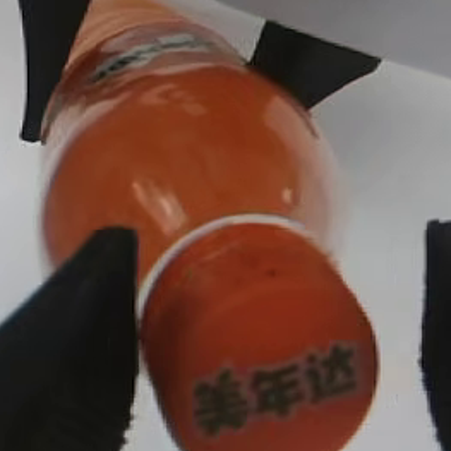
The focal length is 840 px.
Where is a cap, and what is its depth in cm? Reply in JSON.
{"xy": [259, 343], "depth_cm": 10.4}
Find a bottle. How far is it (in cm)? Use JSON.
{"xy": [172, 143], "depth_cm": 14.7}
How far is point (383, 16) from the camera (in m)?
0.14
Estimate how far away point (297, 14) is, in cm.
13.7
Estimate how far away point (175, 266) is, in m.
0.11
